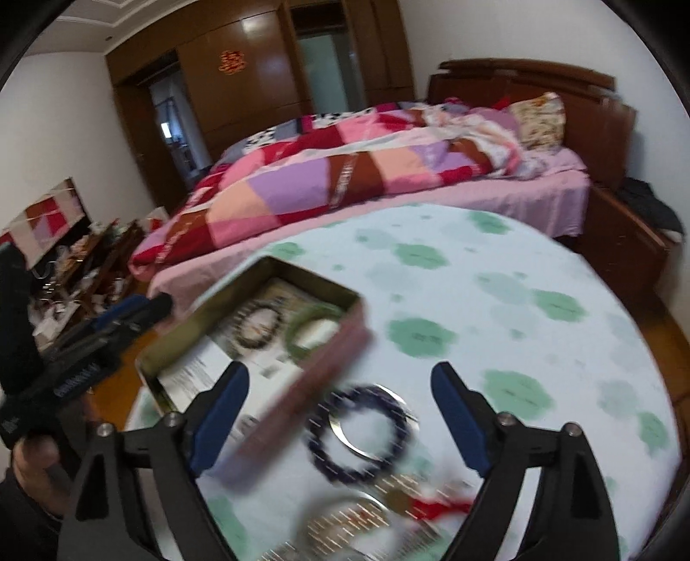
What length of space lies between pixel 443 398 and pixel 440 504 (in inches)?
4.30

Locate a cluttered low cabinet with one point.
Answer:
(86, 268)

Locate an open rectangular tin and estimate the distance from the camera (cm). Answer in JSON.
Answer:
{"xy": [181, 341], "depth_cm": 25.3}

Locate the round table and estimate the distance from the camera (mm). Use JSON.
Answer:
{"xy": [539, 345], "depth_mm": 193}

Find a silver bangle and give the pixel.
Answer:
(341,524)

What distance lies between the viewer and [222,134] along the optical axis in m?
2.464

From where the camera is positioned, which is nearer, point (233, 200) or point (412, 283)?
point (412, 283)

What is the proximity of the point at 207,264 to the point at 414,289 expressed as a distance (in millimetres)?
655

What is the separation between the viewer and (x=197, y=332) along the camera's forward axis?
267mm

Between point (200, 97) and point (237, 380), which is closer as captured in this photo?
point (237, 380)

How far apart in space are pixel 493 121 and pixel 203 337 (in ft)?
4.718

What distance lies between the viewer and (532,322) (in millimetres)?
213

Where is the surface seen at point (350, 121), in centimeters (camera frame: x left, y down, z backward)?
(-5.9, -76.0, -98.0)

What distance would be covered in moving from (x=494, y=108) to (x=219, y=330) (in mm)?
1799

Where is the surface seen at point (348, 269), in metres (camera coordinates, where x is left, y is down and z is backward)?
(-0.015, -0.031, -0.328)

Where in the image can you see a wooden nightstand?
(625, 246)

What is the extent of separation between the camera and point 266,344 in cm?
26.6

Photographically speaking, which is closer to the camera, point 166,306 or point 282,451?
point 166,306

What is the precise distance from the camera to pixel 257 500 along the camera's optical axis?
6.00 inches

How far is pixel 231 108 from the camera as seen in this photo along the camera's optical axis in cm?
228.4

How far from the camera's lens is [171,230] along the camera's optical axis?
771mm

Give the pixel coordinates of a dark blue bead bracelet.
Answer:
(317, 436)

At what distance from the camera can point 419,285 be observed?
28.4cm
